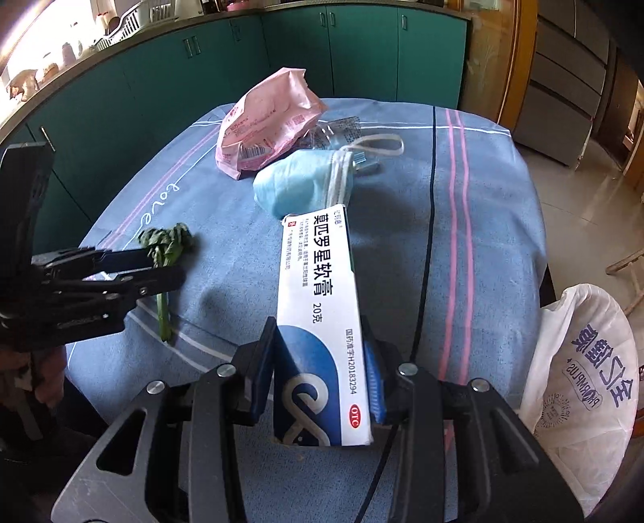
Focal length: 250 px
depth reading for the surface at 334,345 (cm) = 9.8
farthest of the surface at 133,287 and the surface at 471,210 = surface at 471,210
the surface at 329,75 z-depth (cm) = 129.7
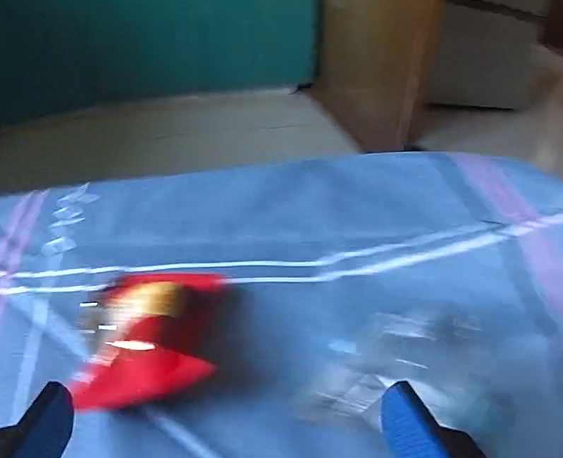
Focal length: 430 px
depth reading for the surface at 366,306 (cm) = 23.2
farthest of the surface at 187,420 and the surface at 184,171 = surface at 184,171
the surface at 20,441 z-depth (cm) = 7.0
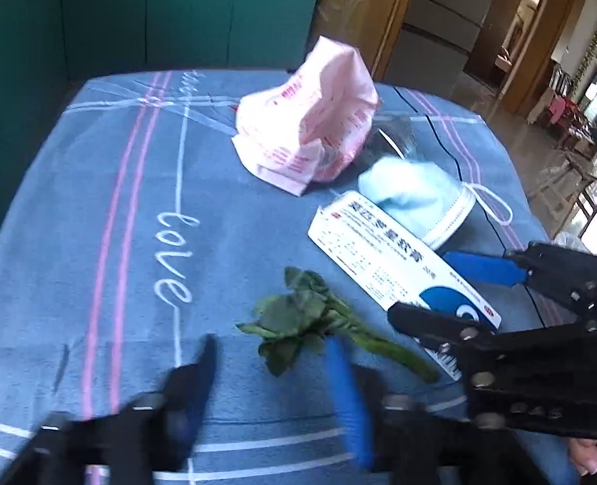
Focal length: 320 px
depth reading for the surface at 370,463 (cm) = 5.9
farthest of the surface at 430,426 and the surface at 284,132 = surface at 284,132
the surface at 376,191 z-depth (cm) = 21.2
